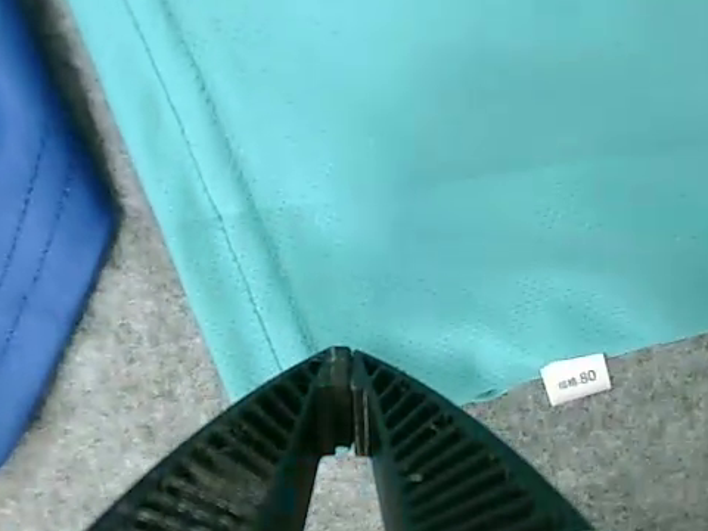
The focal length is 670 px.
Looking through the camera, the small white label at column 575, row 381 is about sixteen centimetres away.
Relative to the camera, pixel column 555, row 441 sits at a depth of sixteen centimetres.
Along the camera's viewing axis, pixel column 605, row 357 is fifteen centimetres out.
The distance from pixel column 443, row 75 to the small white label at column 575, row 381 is eight centimetres.
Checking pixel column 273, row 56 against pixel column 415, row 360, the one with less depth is pixel column 273, row 56.
